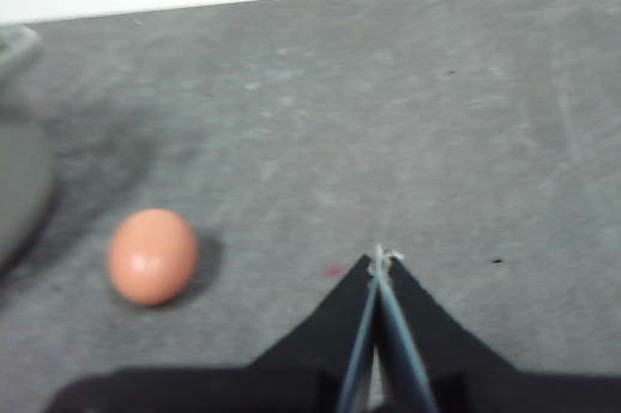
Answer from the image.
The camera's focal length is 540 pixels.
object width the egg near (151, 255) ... 4.5 centimeters
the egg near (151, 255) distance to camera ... 27.2 centimeters
